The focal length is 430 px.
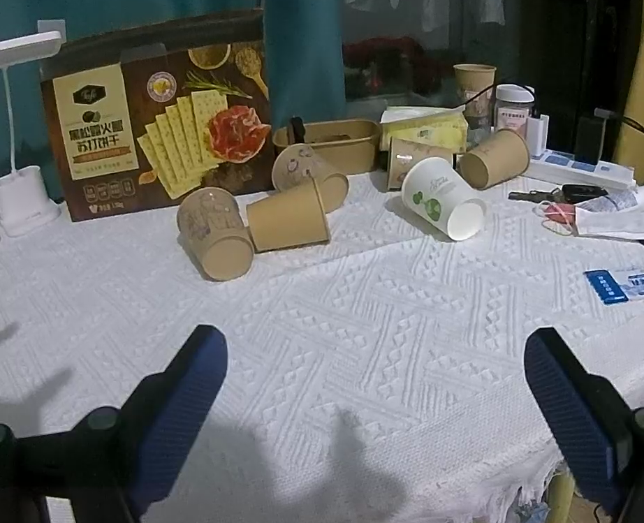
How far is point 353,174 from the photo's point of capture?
25.15 inches

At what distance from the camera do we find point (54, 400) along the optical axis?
0.961 feet

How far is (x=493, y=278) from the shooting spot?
1.274 ft

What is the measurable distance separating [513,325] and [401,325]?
0.095 m

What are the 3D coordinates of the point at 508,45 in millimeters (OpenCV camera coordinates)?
(577, -674, 1133)

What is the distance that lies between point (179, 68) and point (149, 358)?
1.223ft

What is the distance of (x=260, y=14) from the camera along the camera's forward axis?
1.620 feet

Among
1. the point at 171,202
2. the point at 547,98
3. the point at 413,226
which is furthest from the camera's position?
the point at 547,98

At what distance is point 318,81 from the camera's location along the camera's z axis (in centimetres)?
64.9

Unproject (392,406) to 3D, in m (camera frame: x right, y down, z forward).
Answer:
(0.047, 0.101, 0.283)

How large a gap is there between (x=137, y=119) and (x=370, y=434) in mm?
489

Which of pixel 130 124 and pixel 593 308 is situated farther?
pixel 130 124

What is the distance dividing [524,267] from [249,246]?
27.7cm

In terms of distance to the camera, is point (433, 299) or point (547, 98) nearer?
point (433, 299)

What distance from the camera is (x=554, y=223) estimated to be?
0.457 meters

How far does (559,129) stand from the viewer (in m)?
1.072

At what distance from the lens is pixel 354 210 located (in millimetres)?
536

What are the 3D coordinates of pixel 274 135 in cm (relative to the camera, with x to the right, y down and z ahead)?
(-8.2, -20.6, 68.7)

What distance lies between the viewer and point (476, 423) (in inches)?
10.21

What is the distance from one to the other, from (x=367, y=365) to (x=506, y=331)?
11.7 centimetres

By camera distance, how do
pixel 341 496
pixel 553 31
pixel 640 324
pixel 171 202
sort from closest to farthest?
1. pixel 341 496
2. pixel 640 324
3. pixel 171 202
4. pixel 553 31

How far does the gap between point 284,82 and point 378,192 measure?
24.5 centimetres

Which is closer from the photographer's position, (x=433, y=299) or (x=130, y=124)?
(x=433, y=299)
